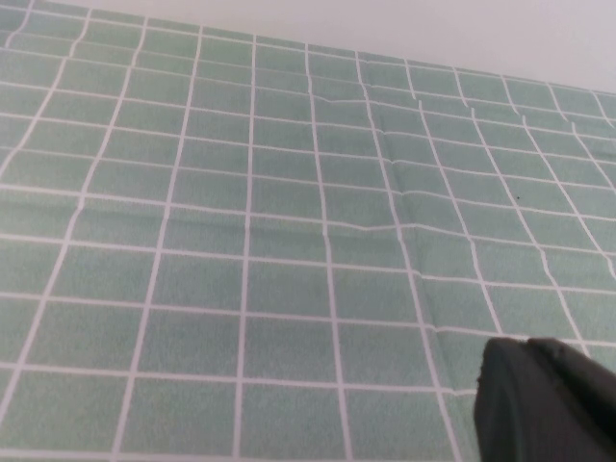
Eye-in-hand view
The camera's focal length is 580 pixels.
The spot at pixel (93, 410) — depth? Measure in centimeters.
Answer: 26.3 centimeters
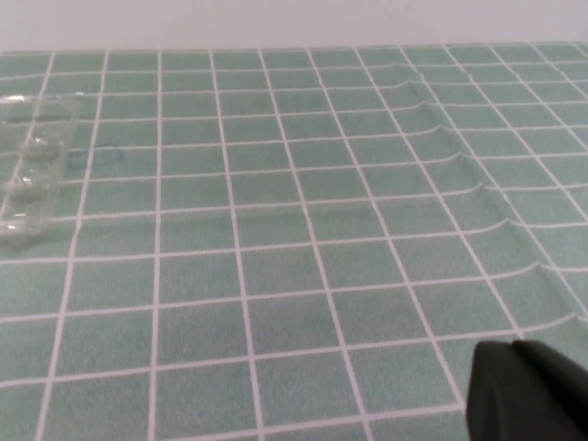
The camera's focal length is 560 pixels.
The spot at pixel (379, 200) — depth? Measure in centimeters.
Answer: 38.5 centimeters
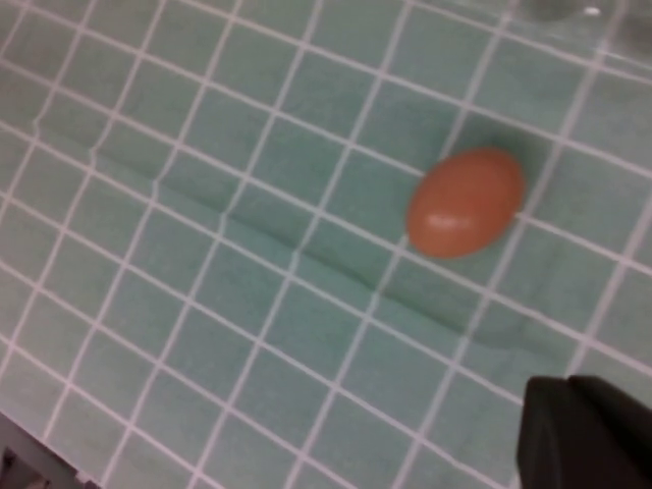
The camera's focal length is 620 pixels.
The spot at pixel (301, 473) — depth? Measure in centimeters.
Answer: 33.4 centimeters
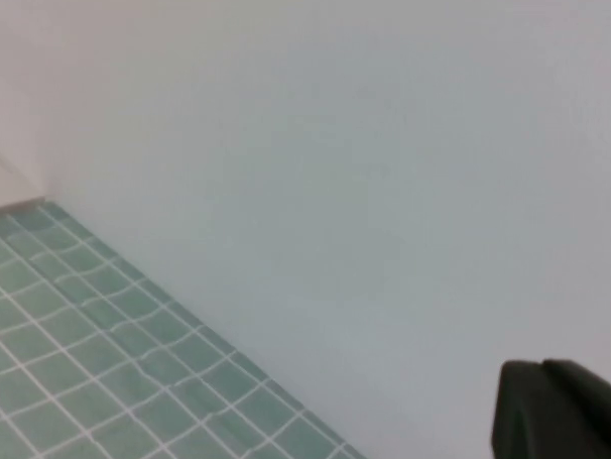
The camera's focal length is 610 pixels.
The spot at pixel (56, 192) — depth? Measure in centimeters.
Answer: 72.6 centimeters
